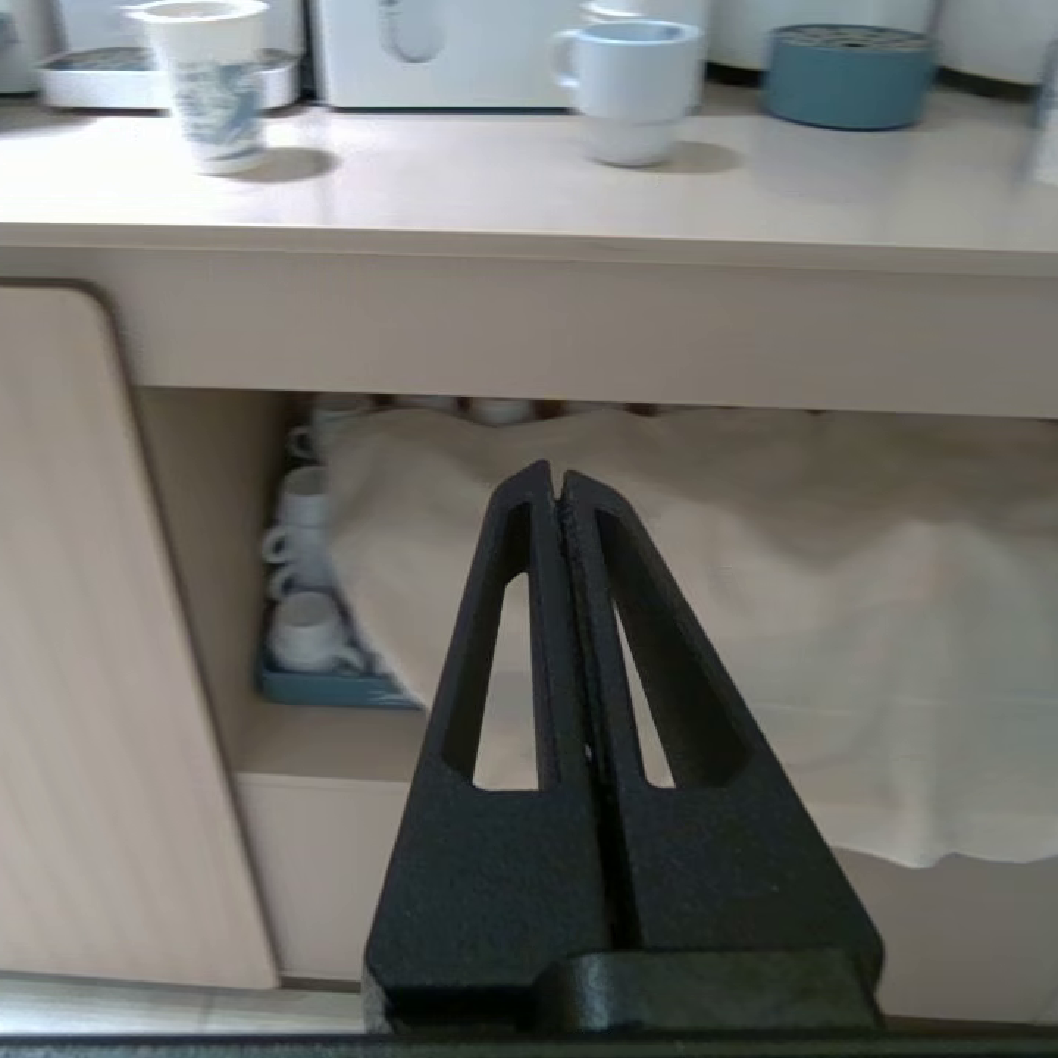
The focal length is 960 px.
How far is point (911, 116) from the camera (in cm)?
68.9
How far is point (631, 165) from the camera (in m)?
0.612
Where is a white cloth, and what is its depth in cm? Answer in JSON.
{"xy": [907, 556], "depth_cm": 77.1}
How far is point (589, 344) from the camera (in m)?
0.561
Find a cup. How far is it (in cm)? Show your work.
Pixel: (626, 63)
Opposite edges: (569, 92), (697, 92)
Size in the image = 697 - 569 = 128 px
Actual size ≈ 7.9 cm
Distance = focal length · actual size / size in the image = 960 · 7.9 / 128 = 59.2 cm
